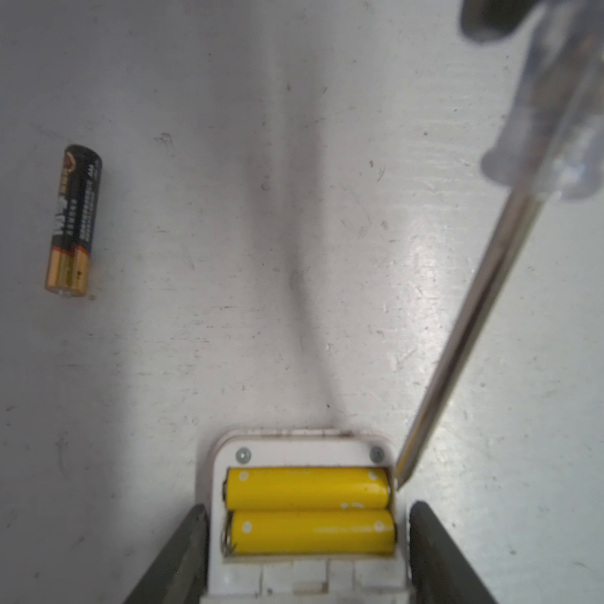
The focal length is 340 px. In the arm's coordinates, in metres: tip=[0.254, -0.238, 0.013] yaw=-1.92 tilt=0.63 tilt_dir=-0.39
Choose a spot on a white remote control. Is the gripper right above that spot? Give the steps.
White remote control: at (307, 446)
Spot straight below the gripper: (296, 526)
Gap right in the picture ≈ 0.003 m
Gap up in the picture ≈ 0.020 m
Picture right, in the arm's axes = (cos(yaw), sin(yaw)) = (cos(-1.92), sin(-1.92)) = (-0.342, -0.940)
Picture up, in the arm's axes = (-sin(yaw), cos(yaw)) = (0.940, -0.342)
Move = gap right × picture right + gap up × picture up = 0.003 × (-0.342, -0.940) + 0.020 × (0.940, -0.342) = (0.018, -0.010) m
Goal = tip + move = (0.254, -0.238) + (0.018, -0.010) = (0.272, -0.248) m
Length of the move = √(0.018² + (-0.010)²) = 0.021 m
Lined up (within 0.02 m)? 0.021 ≥ 0.02, so no
